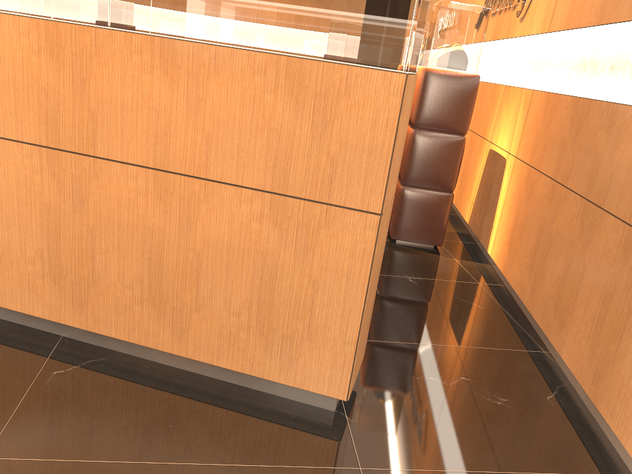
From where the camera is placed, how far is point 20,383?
2.29 m

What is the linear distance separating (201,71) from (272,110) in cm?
31

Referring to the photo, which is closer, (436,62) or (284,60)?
(284,60)

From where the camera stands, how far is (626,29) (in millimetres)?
2824

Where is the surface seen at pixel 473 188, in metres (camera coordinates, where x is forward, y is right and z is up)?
(5.40, 1.56, 0.48)

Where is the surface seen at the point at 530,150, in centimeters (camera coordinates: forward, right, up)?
(396, 155, 63)

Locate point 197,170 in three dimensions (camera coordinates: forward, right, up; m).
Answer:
(2.20, -0.47, 0.27)

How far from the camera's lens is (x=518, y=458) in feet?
7.50

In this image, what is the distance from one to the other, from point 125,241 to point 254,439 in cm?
99

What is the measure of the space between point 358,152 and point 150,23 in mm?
935

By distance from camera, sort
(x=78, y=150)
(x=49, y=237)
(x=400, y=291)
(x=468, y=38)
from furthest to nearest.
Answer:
1. (x=468, y=38)
2. (x=400, y=291)
3. (x=49, y=237)
4. (x=78, y=150)

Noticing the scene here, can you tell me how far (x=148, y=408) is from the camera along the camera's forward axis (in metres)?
2.25

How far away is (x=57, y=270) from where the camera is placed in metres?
2.51

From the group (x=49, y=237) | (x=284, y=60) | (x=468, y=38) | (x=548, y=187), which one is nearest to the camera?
(x=284, y=60)

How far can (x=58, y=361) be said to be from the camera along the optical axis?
8.11 feet

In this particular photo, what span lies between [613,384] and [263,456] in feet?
5.17

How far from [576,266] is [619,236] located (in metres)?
0.42

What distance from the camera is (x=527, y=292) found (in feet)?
11.8

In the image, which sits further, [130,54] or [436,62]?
[436,62]

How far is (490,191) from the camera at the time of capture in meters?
4.81

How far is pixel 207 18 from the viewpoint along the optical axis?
2024 millimetres

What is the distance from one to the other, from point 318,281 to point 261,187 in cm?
44

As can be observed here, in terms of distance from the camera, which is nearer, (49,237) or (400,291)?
(49,237)
